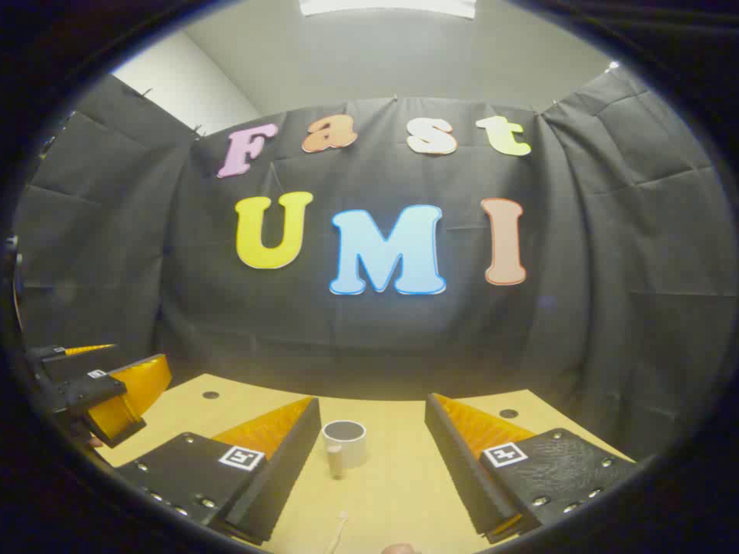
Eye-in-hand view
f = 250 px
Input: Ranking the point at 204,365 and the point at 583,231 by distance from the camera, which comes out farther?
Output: point at 204,365
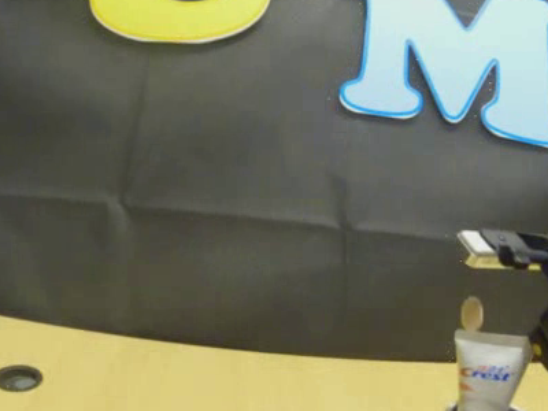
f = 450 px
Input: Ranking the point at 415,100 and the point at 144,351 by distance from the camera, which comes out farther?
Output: point at 415,100
